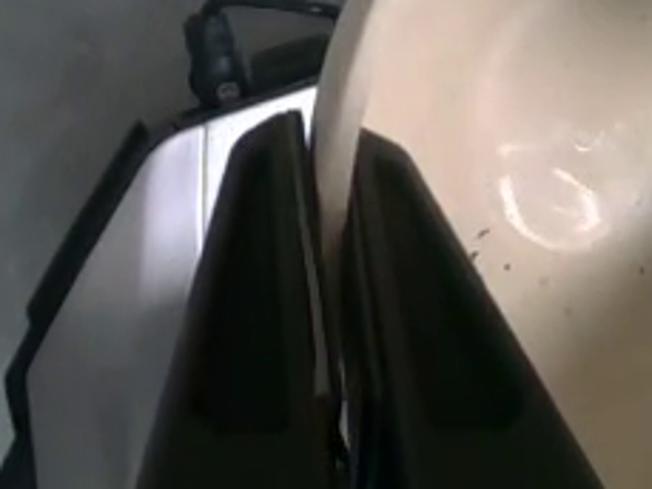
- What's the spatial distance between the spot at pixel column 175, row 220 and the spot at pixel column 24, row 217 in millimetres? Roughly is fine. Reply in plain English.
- The segment joining the spot at pixel column 175, row 220 and the spot at pixel column 24, row 217 has a length of 262 mm.
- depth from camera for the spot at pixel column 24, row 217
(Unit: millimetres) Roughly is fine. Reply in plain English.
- In camera coordinates, the spot at pixel column 24, row 217 has a depth of 664 mm.
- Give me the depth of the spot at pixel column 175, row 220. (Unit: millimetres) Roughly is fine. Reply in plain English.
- Seen from the camera, the spot at pixel column 175, row 220 lies at a depth of 447 mm.
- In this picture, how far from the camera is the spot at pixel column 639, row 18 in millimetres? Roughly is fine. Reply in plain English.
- The distance between the lens and the spot at pixel column 639, row 18 is 162 mm.
